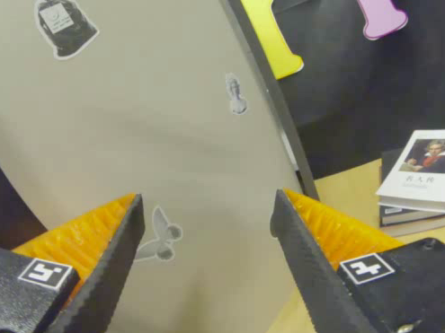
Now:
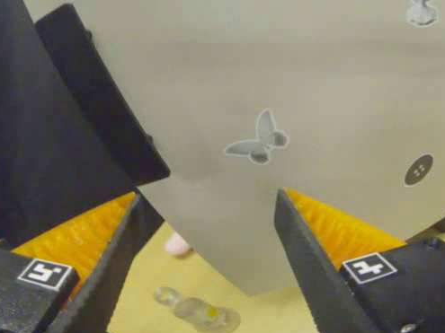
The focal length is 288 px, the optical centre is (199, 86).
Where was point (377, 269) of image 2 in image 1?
on the gripper
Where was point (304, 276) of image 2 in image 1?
on the gripper
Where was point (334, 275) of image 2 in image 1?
on the gripper
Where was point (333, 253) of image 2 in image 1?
on the gripper
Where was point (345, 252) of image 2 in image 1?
on the gripper
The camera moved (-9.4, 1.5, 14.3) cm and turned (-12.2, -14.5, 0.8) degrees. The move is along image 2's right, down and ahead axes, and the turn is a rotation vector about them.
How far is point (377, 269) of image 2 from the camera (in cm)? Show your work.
Match in image 1: it moves with the camera, so can't triangulate
Depth by eye: about 5.9 cm
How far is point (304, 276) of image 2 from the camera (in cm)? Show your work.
Match in image 1: it moves with the camera, so can't triangulate
Depth by eye: about 8.7 cm
